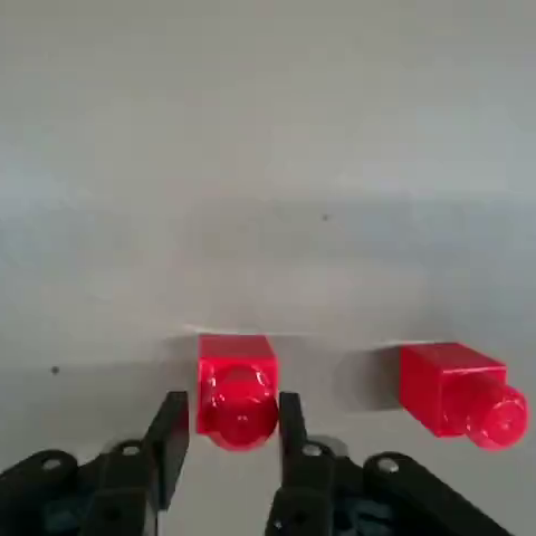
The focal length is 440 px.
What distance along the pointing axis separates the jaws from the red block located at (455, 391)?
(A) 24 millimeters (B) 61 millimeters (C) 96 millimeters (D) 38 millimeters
A
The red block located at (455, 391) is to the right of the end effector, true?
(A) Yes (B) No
A
